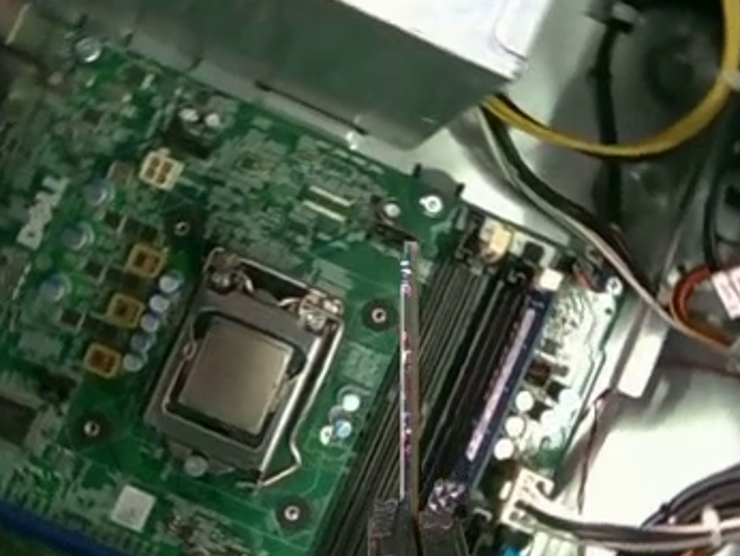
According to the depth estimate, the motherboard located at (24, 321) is 29.2 cm from the camera.
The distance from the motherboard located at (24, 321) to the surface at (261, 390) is 8.5 cm.
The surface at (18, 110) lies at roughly 28.8 cm from the camera.
